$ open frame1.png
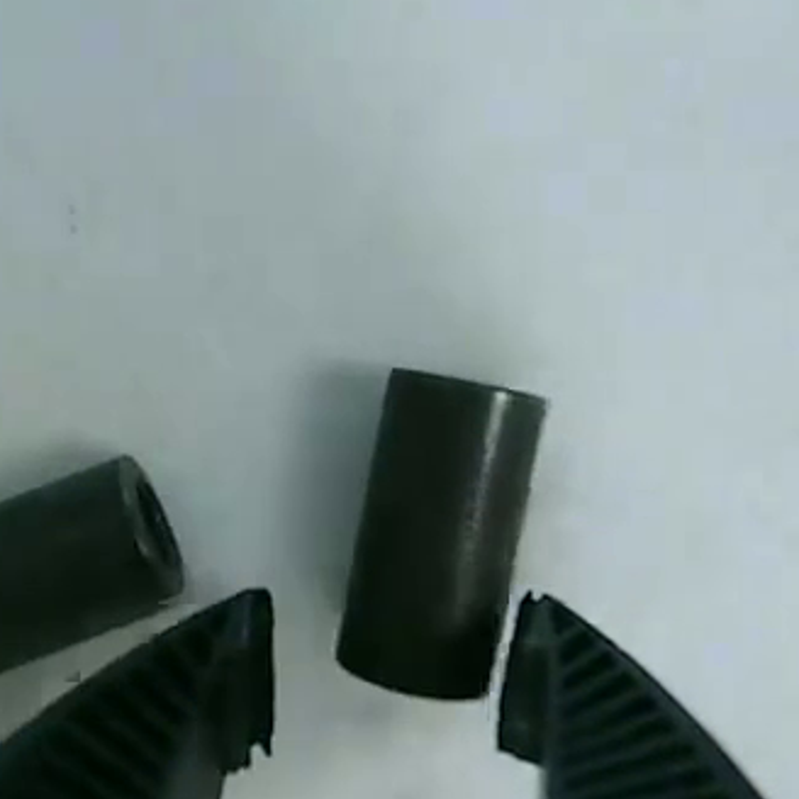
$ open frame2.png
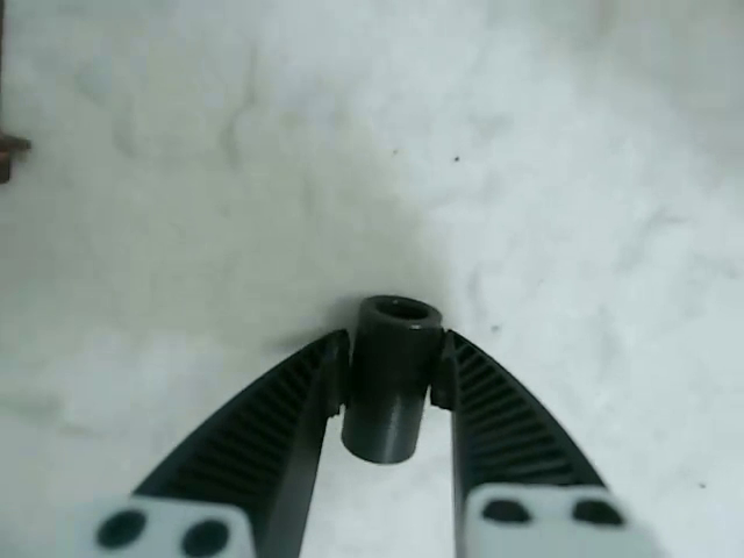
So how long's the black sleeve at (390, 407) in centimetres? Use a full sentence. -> Based on the photo, the length of the black sleeve at (390, 407) is estimated at 3.8 centimeters.
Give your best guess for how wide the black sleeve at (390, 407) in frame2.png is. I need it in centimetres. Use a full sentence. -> Side to side, the width of the black sleeve at (390, 407) in frame2.png is about 1.8 centimeters.
